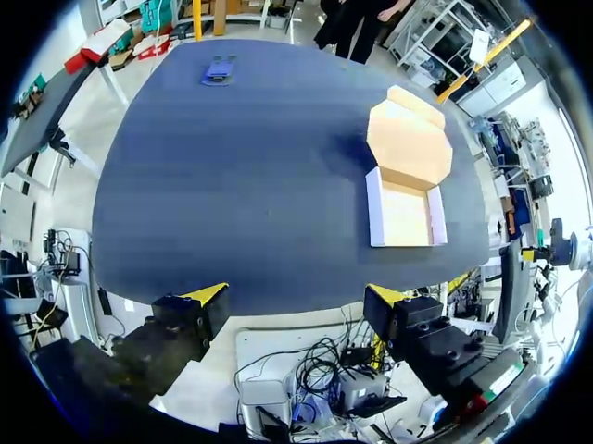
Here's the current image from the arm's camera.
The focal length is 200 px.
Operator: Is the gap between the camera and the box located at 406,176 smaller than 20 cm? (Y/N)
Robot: N
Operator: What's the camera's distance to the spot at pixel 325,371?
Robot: about 83.0 cm
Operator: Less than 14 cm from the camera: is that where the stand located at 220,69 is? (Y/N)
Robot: N
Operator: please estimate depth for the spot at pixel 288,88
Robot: about 37.4 cm
